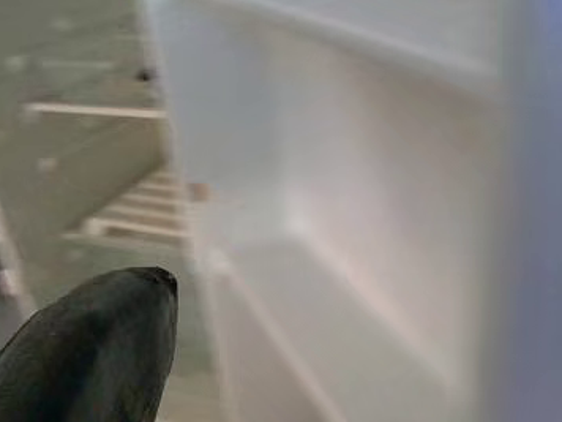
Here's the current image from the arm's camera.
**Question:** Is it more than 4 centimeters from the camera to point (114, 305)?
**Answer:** yes

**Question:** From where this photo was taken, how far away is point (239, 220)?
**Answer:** about 46.4 centimeters

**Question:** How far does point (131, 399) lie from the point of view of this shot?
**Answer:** about 8.0 centimeters

